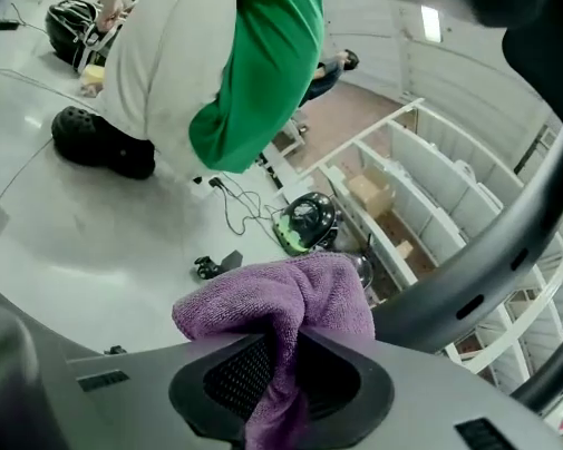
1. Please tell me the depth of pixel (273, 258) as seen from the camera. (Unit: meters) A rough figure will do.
0.83 meters.
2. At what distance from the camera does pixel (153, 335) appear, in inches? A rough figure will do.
8 inches.
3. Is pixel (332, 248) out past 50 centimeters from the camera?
Yes.
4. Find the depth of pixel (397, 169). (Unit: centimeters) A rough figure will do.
116 centimeters.
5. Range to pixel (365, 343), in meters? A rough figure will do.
0.07 meters.
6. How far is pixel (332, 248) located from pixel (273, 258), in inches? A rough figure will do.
21 inches.
